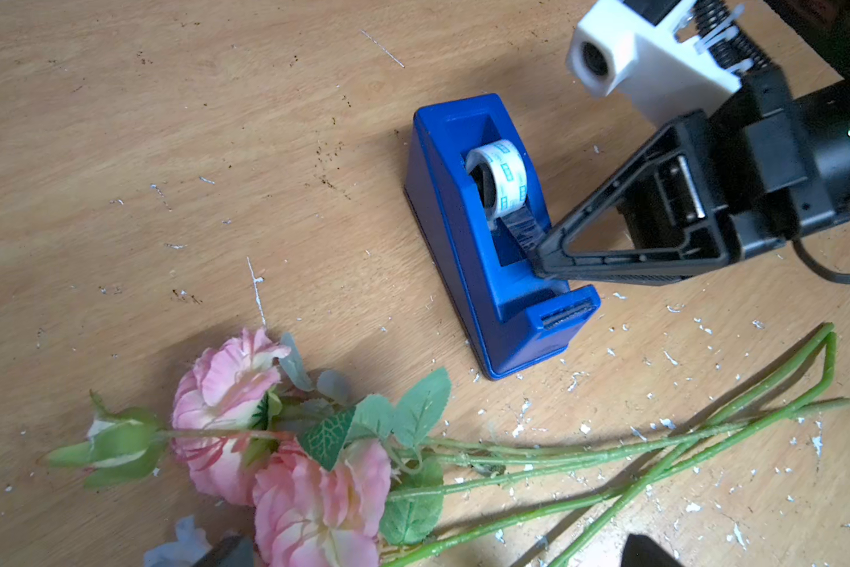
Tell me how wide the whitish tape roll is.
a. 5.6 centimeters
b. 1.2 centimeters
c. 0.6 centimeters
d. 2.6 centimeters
d.
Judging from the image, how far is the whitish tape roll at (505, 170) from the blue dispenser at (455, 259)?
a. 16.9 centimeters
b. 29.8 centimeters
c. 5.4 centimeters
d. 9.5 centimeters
c.
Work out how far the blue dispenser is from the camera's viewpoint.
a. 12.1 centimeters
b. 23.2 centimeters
b.
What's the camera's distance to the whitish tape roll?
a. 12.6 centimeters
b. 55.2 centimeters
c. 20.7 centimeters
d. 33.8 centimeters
c.
